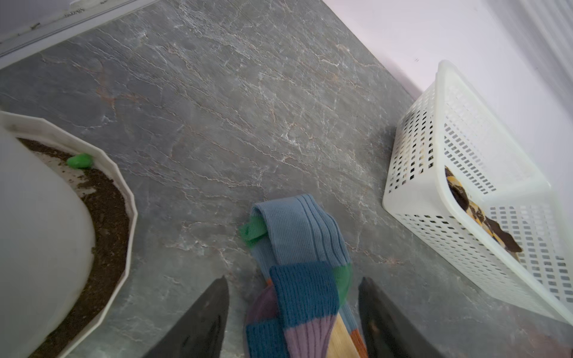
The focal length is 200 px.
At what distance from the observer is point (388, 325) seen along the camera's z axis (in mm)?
68

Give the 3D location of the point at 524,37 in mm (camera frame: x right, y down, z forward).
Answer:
(411, -227, 349)

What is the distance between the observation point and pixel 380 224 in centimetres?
28.8

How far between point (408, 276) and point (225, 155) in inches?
11.32

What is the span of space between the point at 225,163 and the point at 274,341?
0.149 meters

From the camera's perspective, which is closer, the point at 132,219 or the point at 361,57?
the point at 132,219

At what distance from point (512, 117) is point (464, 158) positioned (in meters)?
0.165

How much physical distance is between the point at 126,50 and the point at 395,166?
0.358m

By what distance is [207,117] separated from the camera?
0.216 m

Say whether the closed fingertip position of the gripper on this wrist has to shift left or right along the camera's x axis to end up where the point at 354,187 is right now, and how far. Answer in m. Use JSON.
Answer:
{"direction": "right", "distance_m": 0.093}

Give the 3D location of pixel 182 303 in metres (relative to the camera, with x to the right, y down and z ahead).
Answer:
(-0.085, 0.094, 0.160)

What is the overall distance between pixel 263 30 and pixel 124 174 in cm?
26.0

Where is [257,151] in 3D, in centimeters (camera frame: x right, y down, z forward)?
(-3.6, -2.7, 23.2)

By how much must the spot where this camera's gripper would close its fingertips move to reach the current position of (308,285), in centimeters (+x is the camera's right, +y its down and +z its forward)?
(1.4, 2.3, 5.0)

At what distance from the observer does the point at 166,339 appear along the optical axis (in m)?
0.061

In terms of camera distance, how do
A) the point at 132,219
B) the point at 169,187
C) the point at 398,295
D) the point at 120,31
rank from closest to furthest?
the point at 132,219 → the point at 169,187 → the point at 120,31 → the point at 398,295

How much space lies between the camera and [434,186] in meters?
0.210

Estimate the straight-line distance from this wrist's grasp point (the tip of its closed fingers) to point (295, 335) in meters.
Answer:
0.057

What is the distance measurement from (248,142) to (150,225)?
0.120 m

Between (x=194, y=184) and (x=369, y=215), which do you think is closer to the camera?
(x=194, y=184)

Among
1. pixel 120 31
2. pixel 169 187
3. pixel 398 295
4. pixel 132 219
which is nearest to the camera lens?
pixel 132 219

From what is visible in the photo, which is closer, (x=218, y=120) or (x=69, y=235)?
(x=69, y=235)

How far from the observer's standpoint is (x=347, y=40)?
0.401m

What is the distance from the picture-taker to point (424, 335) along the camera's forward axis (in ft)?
0.862

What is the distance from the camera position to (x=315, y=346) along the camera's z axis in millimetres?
131

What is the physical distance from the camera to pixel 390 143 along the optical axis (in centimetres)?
36.2

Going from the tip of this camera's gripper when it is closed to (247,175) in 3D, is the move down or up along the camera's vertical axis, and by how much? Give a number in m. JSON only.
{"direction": "up", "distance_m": 0.052}
